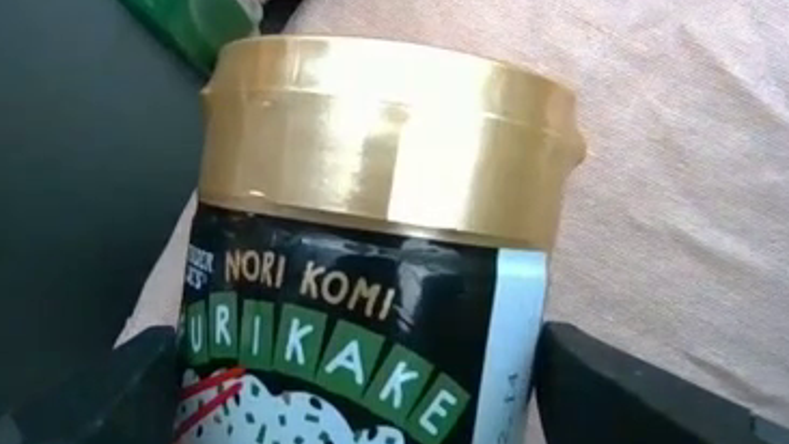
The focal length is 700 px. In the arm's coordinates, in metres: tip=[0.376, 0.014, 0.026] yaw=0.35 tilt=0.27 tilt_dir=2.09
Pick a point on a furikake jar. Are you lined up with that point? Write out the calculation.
Furikake jar: pixel (354, 369)
Spot straight below the gripper: (369, 356)
Error right in the picture ≈ -0.003 m
Error up in the picture ≈ 0.006 m
Picture right, in the arm's axes = (cos(yaw), sin(yaw)) = (cos(0.35), sin(0.35)) = (0.939, 0.343)
Picture up, in the arm's axes = (-sin(yaw), cos(yaw)) = (-0.343, 0.939)
Move = error right · picture right + error up · picture up = -0.003 · (0.939, 0.343) + 0.006 · (-0.343, 0.939) = (-0.005, 0.005) m
New position = tip + move = (0.376, 0.014) + (-0.005, 0.005) = (0.371, 0.019) m
Length of the move = √((-0.005)² + 0.005²) = 0.007 m
Lined up (within 0.02 m)? 0.007 < 0.02, so yes
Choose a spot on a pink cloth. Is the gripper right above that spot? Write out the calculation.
Pink cloth: pixel (734, 132)
Spot straight below the gripper: (369, 356)
Error right in the picture ≈ 0.069 m
Error up in the picture ≈ 0.037 m
Picture right, in the arm's axes = (cos(yaw), sin(yaw)) = (cos(0.35), sin(0.35)) = (0.939, 0.343)
Picture up, in the arm's axes = (-sin(yaw), cos(yaw)) = (-0.343, 0.939)
Move = error right · picture right + error up · picture up = 0.069 · (0.939, 0.343) + 0.037 · (-0.343, 0.939) = (0.052, 0.058) m
New position = tip + move = (0.376, 0.014) + (0.052, 0.058) = (0.428, 0.072) m
Length of the move = √(0.052² + 0.058²) = 0.078 m
Lined up (within 0.02 m)? 0.078 ≥ 0.02, so no
